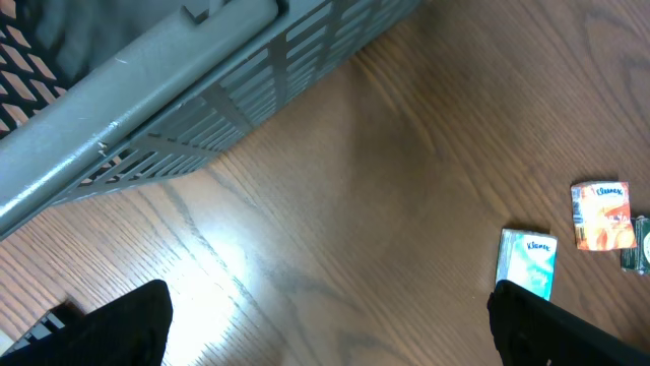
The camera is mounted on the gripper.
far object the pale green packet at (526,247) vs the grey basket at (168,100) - the pale green packet
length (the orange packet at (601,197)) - 7.3 cm
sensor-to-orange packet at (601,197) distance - 35.5 cm
